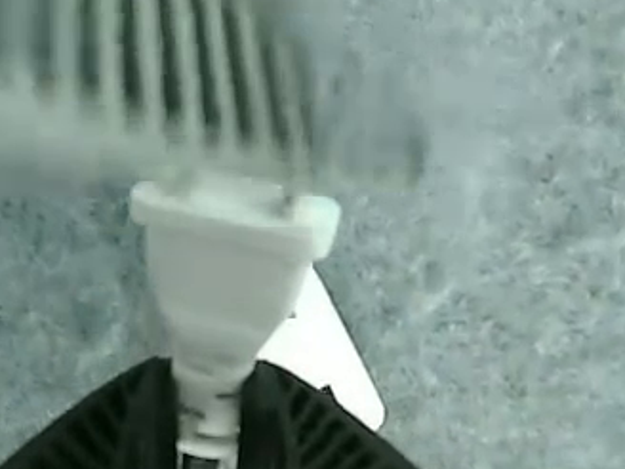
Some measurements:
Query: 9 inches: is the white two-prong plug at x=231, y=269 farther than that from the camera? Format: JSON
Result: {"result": false}
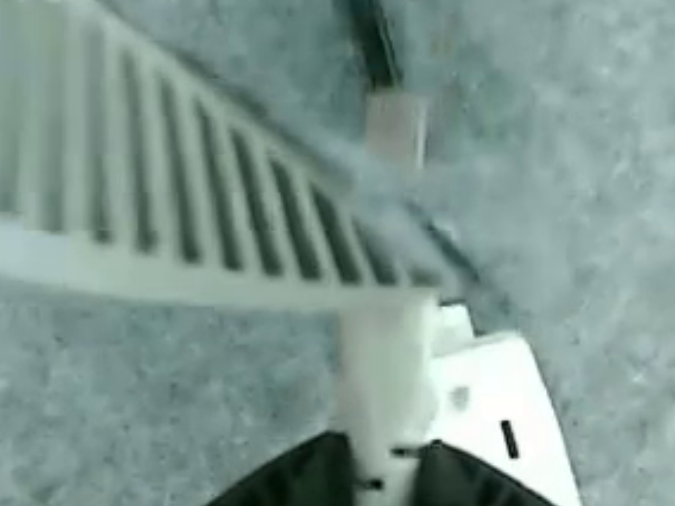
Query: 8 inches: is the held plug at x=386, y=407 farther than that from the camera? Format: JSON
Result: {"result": false}
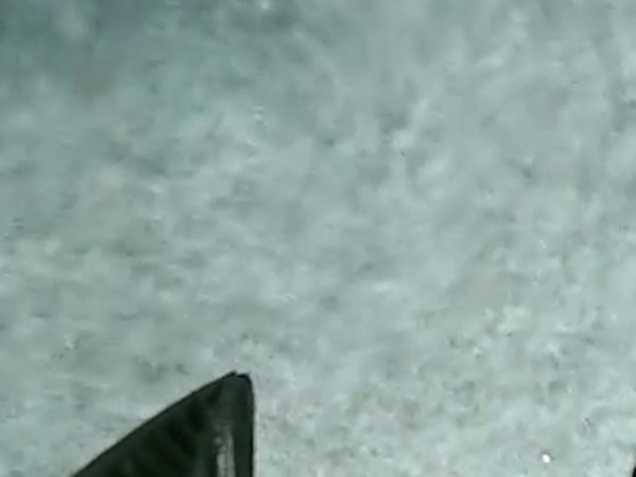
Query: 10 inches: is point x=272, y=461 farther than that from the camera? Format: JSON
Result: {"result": false}
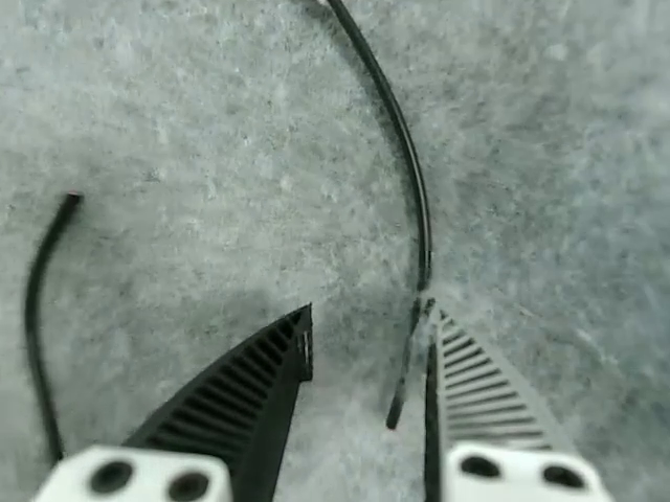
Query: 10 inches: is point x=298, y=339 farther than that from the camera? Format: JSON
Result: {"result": false}
